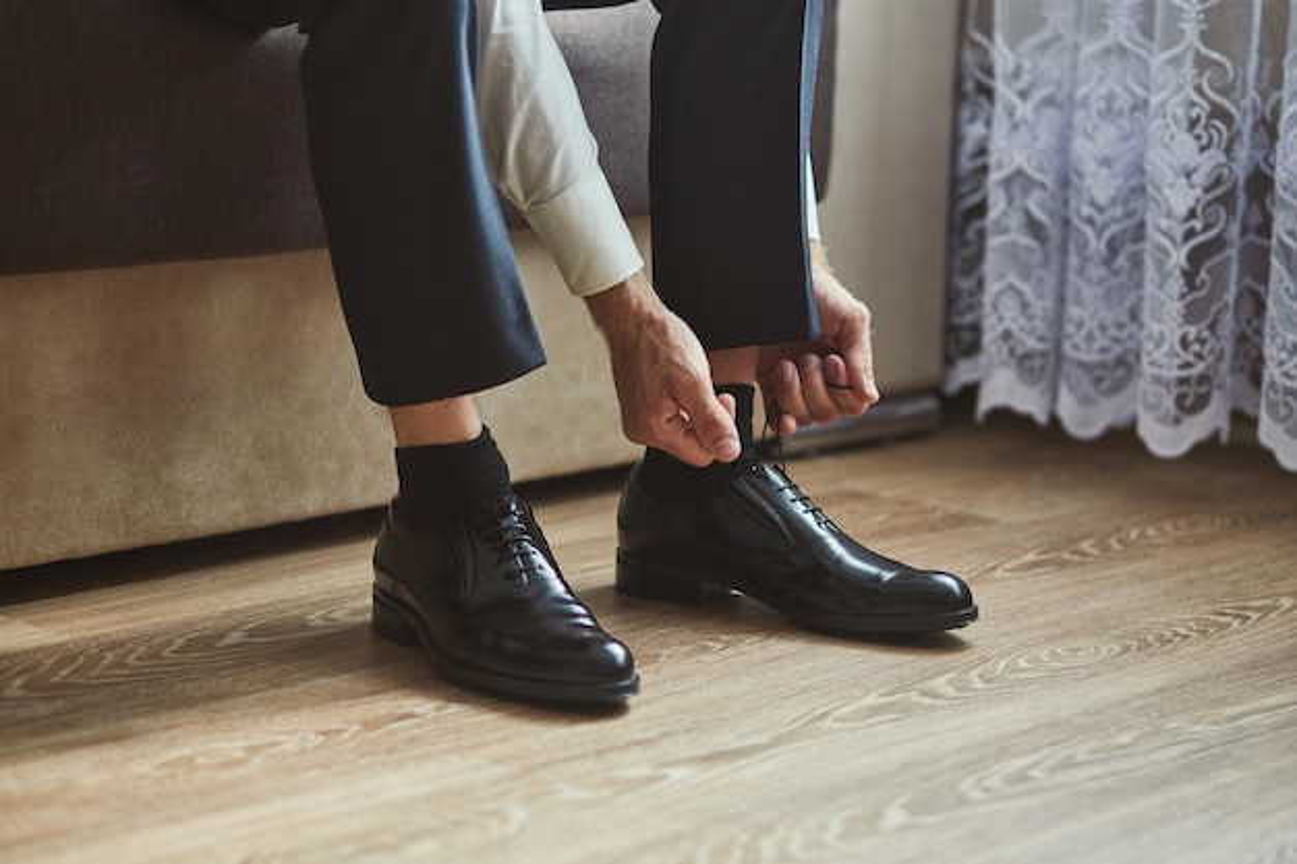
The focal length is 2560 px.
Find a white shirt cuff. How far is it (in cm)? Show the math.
Position in the image: (587, 237)
Edges: (562, 193), (614, 284)
Apparent size = sqrt((614 - 562)^2 + (284 - 193)^2) = 105 px
Real size ≈ 7.4 cm
Distance = focal length * real size / apparent size = 2560 * 7.4 / 105 = 180.4 cm
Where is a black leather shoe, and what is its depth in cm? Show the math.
Position in the image: (775, 560)
Edges: (618, 519), (974, 610)
Apparent size = sqrt((974 - 618)^2 + (610 - 519)^2) = 367 px
Real size ≈ 27.3 cm
Distance = focal length * real size / apparent size = 2560 * 27.3 / 367 = 190.4 cm
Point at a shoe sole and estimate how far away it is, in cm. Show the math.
Position in the image: (722, 587)
Edges: (618, 574), (974, 620)
Apparent size = sqrt((974 - 618)^2 + (620 - 574)^2) = 359 px
Real size ≈ 27.4 cm
Distance = focal length * real size / apparent size = 2560 * 27.4 / 359 = 195.4 cm
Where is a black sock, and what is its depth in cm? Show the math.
Position in the image: (448, 481)
Edges: (396, 500), (504, 461)
Apparent size = sqrt((504 - 396)^2 + (500 - 461)^2) = 115 px
Real size ≈ 8.0 cm
Distance = focal length * real size / apparent size = 2560 * 8.0 / 115 = 178.1 cm
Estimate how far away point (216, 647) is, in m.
1.853
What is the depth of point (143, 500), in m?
2.033
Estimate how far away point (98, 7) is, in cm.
188.0
